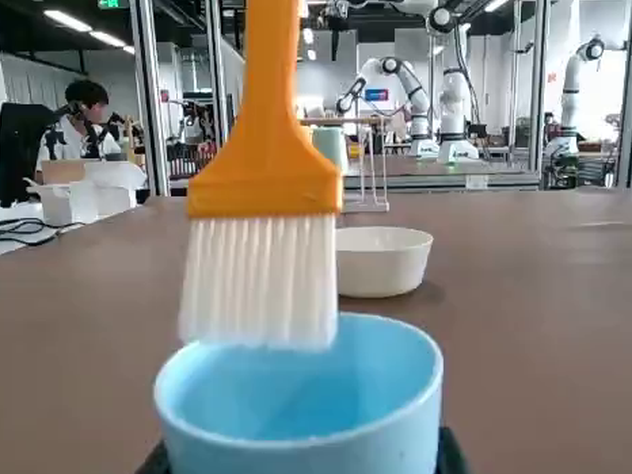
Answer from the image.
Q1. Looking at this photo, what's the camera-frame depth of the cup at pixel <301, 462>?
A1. About 97 mm.

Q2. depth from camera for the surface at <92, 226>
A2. About 953 mm.

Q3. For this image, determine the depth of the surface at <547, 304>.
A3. About 425 mm.

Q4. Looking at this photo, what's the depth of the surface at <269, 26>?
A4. About 126 mm.

